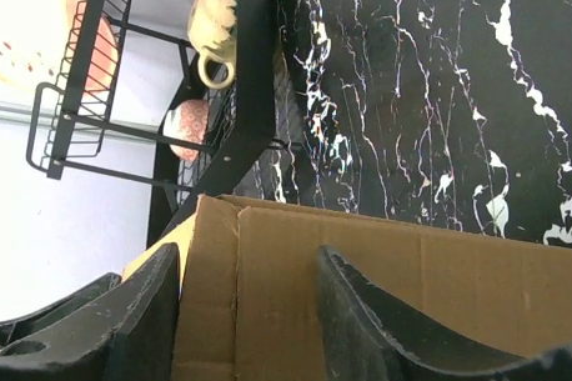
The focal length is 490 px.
1. Say how far the tool tip is from the box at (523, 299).
Approx. 97 mm
